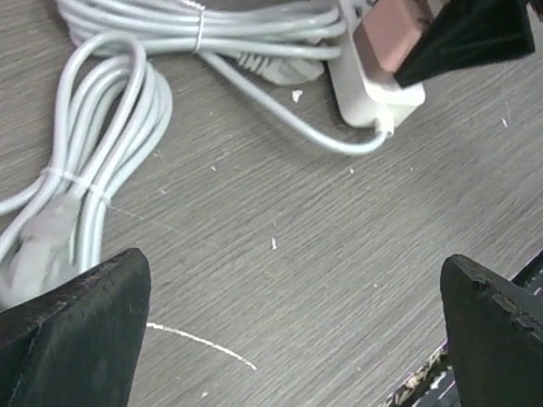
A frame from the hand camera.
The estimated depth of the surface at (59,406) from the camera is 9.7cm.
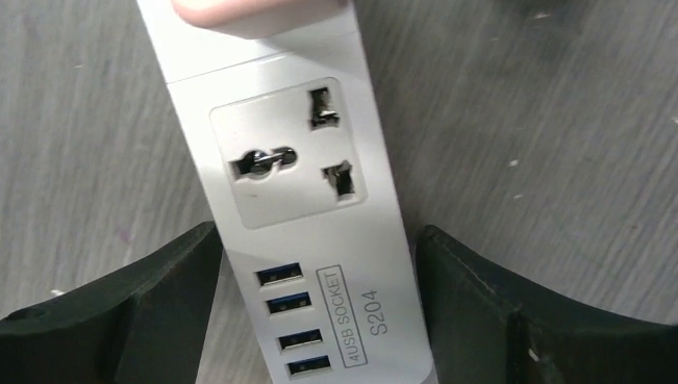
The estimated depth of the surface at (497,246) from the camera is 15.6cm.
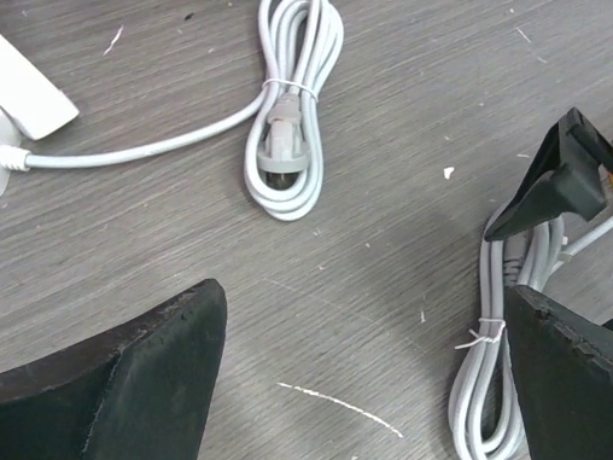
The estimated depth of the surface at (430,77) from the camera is 38.4cm.
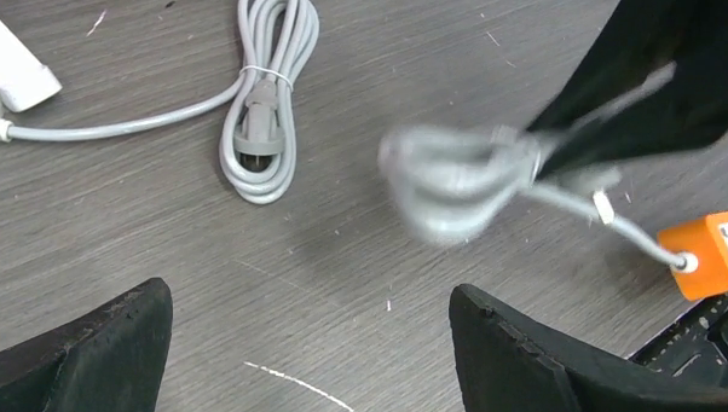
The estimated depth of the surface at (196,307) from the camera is 29.3cm.
